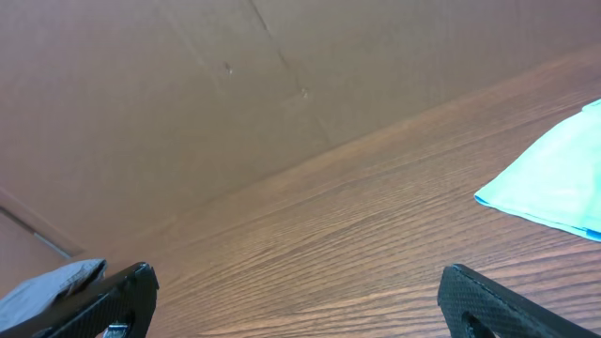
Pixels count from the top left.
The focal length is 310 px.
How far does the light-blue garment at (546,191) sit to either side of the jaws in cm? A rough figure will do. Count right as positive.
+24
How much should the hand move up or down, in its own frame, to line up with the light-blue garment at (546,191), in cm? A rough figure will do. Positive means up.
-7
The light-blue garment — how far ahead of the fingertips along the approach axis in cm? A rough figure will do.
19
